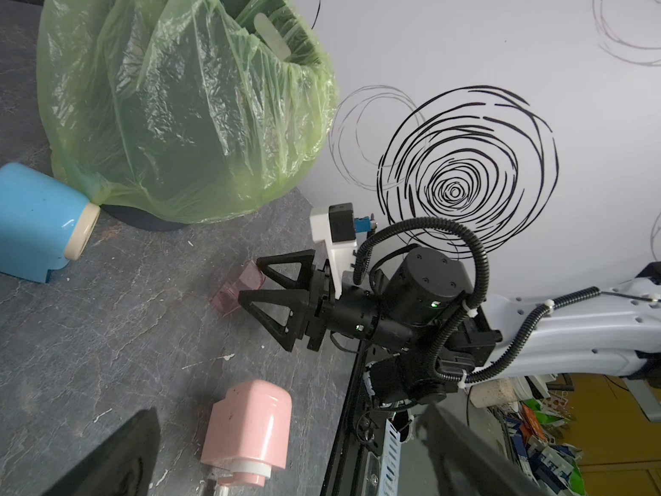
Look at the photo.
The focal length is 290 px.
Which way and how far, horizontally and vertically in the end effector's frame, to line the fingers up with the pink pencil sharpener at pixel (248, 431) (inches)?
1.4 in to the left, then 5.7 in down.
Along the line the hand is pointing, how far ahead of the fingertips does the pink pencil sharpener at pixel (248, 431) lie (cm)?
Approx. 9.4 cm.
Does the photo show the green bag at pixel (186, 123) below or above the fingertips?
Above.
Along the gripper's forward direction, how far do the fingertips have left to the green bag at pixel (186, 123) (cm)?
Approx. 15.0 cm.
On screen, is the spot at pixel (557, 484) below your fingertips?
Yes.
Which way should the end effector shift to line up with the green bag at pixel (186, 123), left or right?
Left.
